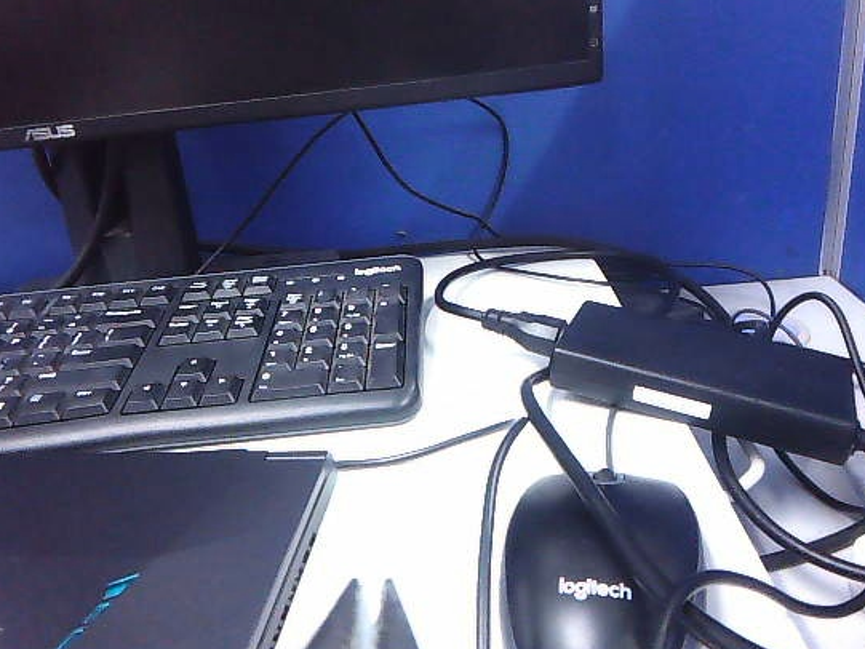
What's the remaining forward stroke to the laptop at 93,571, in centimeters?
10.5 centimeters
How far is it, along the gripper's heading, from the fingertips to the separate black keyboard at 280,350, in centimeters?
25.5 centimeters
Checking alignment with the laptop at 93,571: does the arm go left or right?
left
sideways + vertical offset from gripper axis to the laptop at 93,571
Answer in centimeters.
left by 11.4 centimeters, down by 13.1 centimeters
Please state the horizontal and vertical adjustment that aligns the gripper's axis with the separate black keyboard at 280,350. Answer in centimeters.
left by 8.1 centimeters, down by 14.3 centimeters
